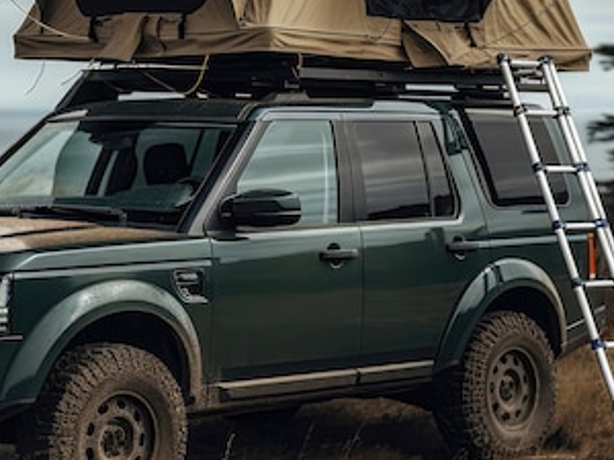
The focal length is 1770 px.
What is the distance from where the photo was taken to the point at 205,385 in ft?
29.0

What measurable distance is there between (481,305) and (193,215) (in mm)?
2202

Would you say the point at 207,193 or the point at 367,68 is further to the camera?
the point at 367,68

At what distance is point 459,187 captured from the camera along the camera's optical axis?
10380 millimetres

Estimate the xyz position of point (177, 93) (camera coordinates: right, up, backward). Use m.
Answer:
(-0.74, 0.78, -10.08)

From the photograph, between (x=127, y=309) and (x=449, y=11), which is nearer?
(x=127, y=309)

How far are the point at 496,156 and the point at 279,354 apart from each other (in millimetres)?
2324

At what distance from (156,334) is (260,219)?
77cm

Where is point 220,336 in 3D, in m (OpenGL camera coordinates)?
(-0.43, -0.53, -8.83)

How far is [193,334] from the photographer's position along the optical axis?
28.5ft

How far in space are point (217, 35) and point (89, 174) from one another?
1.05 metres

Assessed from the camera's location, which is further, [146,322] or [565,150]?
[565,150]

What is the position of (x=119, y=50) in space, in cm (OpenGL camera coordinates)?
(-107, 103, -1011)

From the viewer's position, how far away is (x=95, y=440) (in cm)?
830

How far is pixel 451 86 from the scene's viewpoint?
10756mm

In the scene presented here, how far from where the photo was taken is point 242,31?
31.3 ft

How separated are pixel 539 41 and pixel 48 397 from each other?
484 centimetres

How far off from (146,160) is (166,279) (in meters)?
1.13

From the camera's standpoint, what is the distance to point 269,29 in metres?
9.43

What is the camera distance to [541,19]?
38.2 ft

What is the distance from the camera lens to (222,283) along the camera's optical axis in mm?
8827
